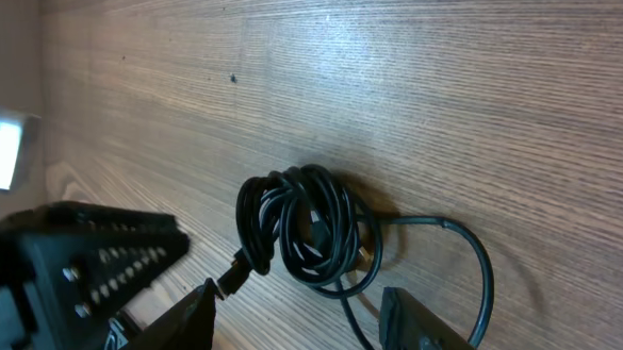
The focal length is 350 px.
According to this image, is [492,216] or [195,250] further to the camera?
[195,250]

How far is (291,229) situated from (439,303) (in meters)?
0.115

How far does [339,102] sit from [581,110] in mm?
146

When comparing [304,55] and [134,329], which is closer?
[304,55]

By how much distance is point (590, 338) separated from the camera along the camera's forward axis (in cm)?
18.2

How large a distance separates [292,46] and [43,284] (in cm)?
23.2

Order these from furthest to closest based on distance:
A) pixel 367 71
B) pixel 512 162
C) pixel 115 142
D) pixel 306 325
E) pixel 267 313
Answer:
1. pixel 115 142
2. pixel 267 313
3. pixel 306 325
4. pixel 367 71
5. pixel 512 162

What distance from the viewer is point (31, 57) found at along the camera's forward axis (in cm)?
68.1

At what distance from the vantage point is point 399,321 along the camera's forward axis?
0.269 feet

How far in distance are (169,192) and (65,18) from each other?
42.3 centimetres

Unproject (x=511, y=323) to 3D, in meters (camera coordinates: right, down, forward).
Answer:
(0.118, 0.088, 0.204)

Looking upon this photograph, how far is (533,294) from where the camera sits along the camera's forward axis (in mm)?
196

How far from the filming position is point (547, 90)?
184 mm

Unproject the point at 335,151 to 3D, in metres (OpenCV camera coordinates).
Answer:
(0.019, -0.018, 0.269)

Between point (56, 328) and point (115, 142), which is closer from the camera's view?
point (56, 328)

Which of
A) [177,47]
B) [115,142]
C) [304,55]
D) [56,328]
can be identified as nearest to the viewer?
[56,328]

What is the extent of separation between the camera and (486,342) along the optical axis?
214 mm

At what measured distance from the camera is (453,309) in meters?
0.225

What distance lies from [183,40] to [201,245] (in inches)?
9.10

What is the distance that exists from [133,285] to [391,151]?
180 mm

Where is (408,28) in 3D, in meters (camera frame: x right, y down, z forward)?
(0.063, -0.095, 0.225)

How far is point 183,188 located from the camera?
1.335 ft

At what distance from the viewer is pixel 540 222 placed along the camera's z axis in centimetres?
19.1
